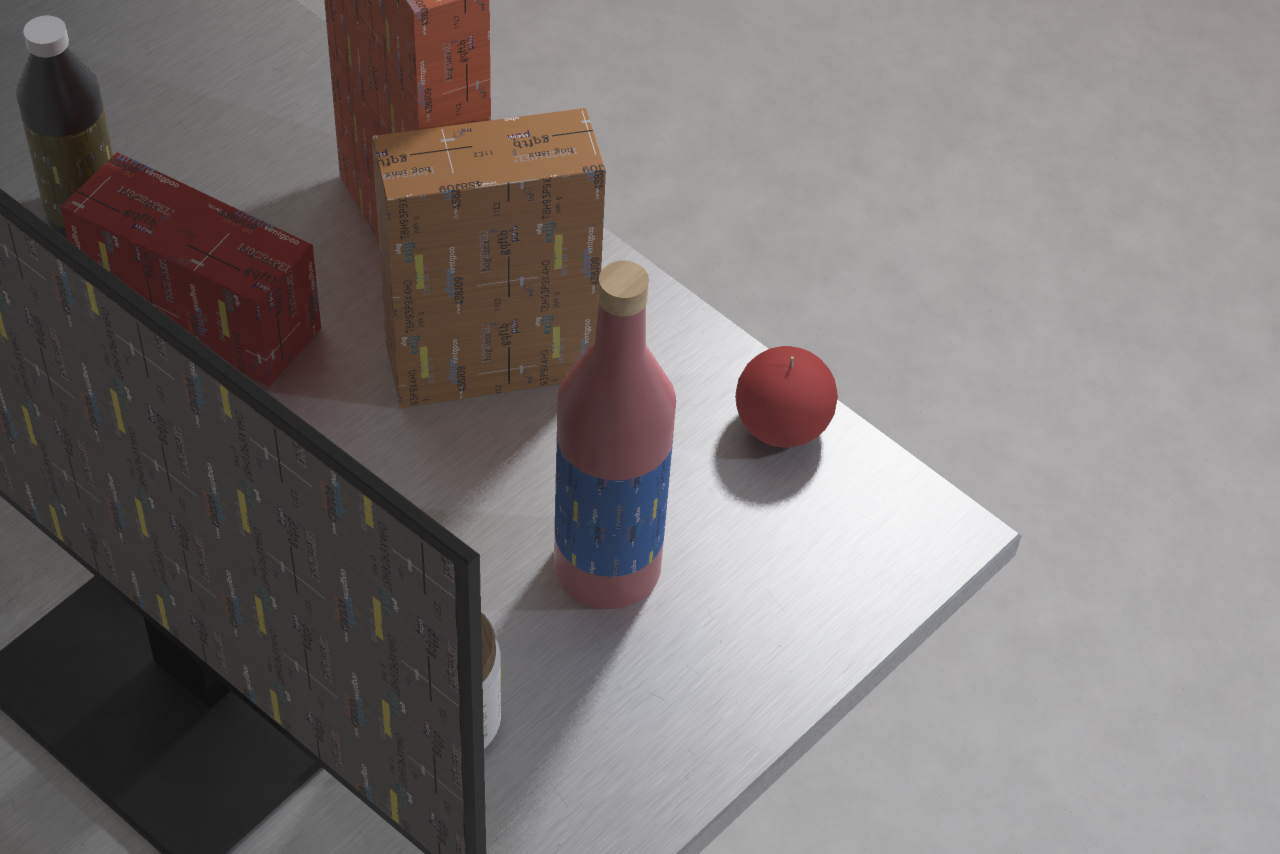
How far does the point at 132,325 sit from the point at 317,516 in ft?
0.45

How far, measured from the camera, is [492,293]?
1.58m

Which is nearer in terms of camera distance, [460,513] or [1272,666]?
[460,513]

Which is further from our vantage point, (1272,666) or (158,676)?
(1272,666)

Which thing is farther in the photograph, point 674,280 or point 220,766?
point 674,280

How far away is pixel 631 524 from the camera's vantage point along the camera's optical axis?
148.1 cm

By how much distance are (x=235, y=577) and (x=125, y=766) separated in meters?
0.25

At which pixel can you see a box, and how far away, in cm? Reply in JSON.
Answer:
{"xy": [489, 253], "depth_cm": 154.8}

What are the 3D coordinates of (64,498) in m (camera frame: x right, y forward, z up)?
(-0.358, 1.393, -0.044)

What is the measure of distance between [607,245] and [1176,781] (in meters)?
0.98

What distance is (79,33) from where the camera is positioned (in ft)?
6.20

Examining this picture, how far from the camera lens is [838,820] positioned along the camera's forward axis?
7.574 ft

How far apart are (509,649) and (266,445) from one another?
445 mm

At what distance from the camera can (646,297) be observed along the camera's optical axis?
1.35 m

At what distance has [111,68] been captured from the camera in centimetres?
186.7

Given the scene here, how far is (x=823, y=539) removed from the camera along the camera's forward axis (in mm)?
1602

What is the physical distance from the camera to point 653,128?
291.9 cm

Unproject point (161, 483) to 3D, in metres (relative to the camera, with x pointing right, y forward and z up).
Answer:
(-0.269, 1.259, -0.032)
